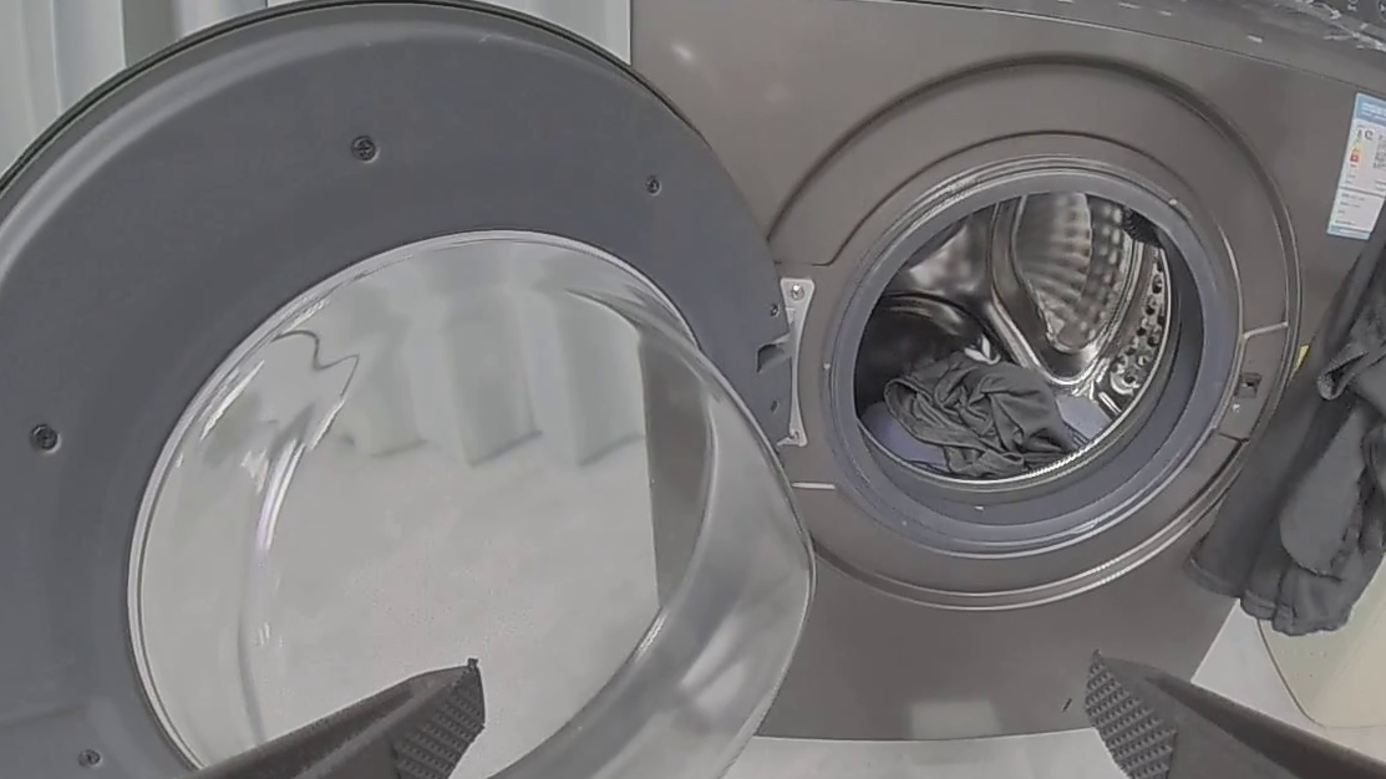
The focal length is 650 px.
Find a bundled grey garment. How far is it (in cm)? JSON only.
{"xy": [991, 418], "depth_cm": 64.7}
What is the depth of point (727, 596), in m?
0.35
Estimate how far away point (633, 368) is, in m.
0.32
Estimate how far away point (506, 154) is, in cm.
22.4
